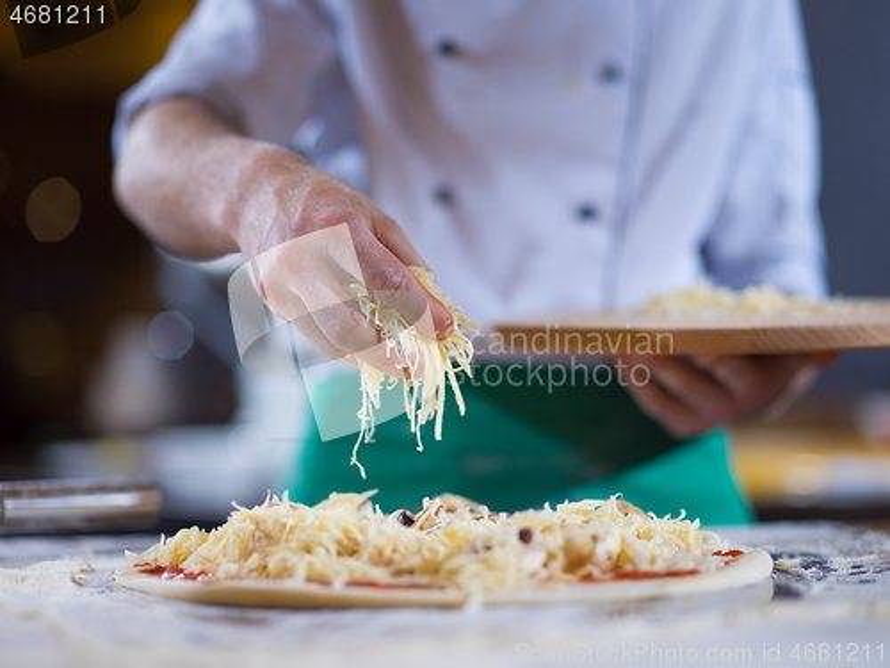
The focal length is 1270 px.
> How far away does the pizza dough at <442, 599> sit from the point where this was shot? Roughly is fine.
61 cm
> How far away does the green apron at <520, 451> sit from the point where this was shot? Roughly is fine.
98 cm
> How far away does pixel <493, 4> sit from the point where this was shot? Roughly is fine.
93 cm
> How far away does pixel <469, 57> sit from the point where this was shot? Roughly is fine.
93 cm
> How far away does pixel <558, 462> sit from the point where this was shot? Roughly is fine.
100 cm
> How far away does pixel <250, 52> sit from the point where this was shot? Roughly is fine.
90 cm
